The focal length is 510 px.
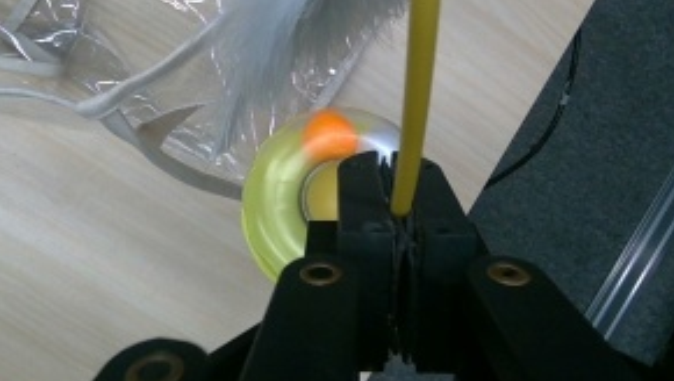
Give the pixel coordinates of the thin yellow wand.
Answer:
(424,33)

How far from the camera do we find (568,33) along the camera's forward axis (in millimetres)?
443

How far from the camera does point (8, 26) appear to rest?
1.270 ft

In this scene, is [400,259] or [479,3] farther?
[479,3]

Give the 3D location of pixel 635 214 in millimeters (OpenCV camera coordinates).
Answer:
(684, 55, 1151)

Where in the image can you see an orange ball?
[331, 135]

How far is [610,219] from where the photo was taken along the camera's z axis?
1144mm

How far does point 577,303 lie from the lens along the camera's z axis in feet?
3.77

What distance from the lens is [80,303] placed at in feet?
1.34

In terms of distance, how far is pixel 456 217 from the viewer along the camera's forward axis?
86 mm

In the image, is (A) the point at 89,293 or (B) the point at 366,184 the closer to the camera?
(B) the point at 366,184

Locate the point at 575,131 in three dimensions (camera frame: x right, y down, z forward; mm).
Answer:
(535, -134, 1122)

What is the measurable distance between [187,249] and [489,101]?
0.29 m

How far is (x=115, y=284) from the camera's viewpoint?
0.41m

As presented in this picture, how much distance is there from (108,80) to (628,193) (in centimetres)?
113.4

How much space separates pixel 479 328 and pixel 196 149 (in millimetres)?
368

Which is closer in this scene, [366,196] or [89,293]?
[366,196]

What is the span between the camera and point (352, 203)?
0.09 meters

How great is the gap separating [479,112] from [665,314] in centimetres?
104.1
